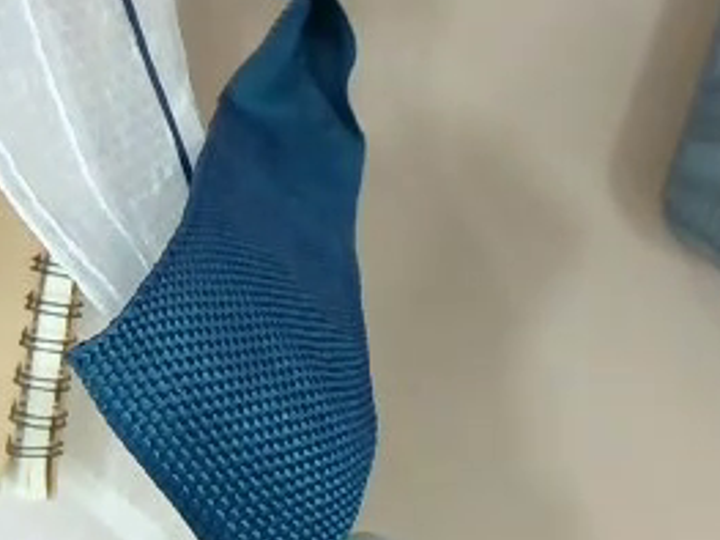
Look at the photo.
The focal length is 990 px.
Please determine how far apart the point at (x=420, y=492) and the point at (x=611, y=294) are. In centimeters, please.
roughly 10.0 cm
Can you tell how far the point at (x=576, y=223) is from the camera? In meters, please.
Approximately 0.337 m.
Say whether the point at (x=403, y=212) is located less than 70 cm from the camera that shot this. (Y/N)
Y
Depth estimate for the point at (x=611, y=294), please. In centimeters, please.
I'd say 33.9 cm.
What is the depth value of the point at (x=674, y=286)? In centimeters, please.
I'd say 33.5 cm.
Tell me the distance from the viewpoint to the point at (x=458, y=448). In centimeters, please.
The camera is 35.5 cm from the point at (x=458, y=448).
